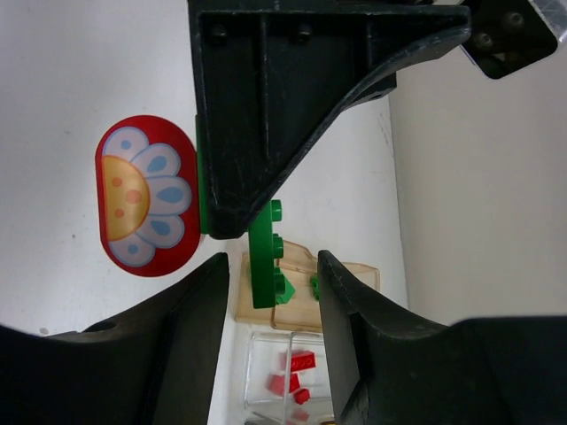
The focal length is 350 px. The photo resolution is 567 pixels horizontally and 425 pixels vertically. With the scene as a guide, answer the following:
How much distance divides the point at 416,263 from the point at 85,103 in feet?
1.710

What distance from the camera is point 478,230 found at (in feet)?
1.700

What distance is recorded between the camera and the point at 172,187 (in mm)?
136

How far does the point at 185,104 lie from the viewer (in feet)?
1.194

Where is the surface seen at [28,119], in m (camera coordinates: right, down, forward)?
(-0.198, -0.074, 0.268)

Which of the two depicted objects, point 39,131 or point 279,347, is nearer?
point 39,131

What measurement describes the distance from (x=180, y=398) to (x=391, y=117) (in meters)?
0.659

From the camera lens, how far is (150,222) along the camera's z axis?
0.445 feet

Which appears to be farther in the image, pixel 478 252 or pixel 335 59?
pixel 478 252

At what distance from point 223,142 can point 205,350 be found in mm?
72

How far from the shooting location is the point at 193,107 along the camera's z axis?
1.213 ft

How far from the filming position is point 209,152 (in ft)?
0.425

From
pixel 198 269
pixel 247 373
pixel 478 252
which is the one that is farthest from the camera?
pixel 478 252

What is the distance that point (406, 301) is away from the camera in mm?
567

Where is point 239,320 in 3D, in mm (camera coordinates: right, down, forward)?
(-46, 107, 354)

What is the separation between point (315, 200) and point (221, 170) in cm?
34.3

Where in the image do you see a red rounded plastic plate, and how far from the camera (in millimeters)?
(146, 196), 134 millimeters

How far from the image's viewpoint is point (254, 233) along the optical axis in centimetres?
14.4
